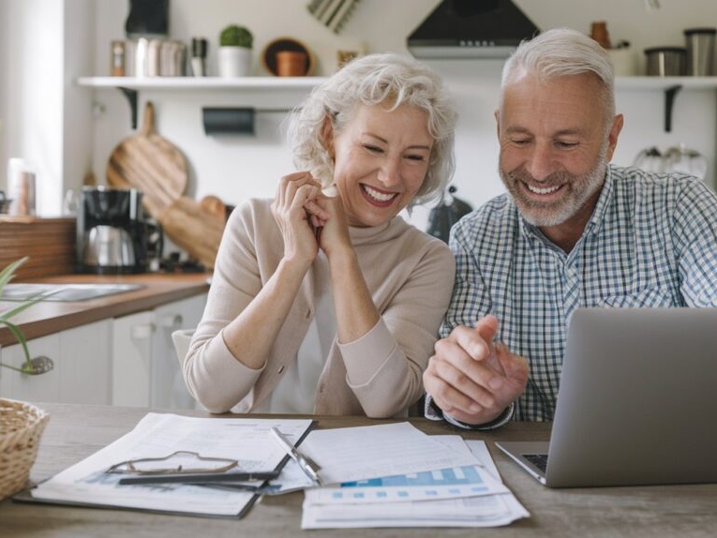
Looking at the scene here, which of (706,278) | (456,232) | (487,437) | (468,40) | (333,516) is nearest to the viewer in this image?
(333,516)

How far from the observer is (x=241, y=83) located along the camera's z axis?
330 centimetres

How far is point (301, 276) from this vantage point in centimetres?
138

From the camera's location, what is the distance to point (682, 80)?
120 inches

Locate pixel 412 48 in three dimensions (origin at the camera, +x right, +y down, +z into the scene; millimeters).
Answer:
(215, -870, 3128)

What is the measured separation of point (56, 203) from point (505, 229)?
2.33m

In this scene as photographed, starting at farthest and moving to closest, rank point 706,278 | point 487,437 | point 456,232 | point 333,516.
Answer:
1. point 456,232
2. point 706,278
3. point 487,437
4. point 333,516

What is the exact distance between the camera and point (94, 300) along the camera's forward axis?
2.33 metres

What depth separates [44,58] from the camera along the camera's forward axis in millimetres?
3289

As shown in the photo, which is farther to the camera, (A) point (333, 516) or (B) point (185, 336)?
(B) point (185, 336)

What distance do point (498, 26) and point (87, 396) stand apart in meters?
1.96

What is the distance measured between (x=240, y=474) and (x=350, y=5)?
2.86 metres

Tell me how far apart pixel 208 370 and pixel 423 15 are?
249 centimetres

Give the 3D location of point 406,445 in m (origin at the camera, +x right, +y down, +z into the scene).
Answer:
(0.06, 0.22, 1.00)

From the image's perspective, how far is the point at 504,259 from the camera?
159 cm

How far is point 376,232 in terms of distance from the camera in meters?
1.62

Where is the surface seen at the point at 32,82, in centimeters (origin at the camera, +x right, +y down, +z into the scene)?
(-132, -75, 329)

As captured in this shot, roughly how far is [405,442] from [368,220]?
0.65 meters

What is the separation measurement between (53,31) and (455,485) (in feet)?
9.85

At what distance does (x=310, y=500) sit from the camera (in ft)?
2.65

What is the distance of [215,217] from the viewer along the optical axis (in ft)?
11.5

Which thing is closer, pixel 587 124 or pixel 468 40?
pixel 587 124

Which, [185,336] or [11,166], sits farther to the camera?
[11,166]
